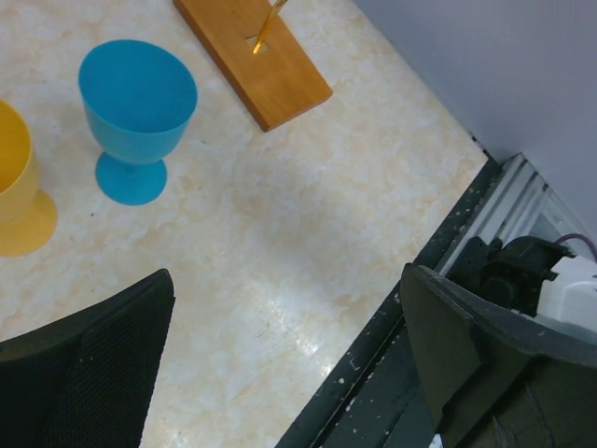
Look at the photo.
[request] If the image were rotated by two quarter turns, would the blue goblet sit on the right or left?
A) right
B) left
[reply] A
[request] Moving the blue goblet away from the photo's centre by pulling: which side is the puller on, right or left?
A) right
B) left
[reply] B
